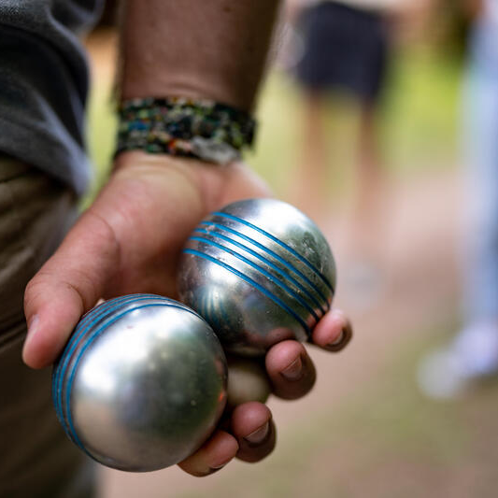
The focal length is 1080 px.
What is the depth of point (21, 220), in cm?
48.0
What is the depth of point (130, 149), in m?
0.517
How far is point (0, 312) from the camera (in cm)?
47.4
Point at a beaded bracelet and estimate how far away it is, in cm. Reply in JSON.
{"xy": [184, 129], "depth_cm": 51.3}
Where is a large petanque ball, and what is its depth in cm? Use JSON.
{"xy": [140, 382], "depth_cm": 44.2}
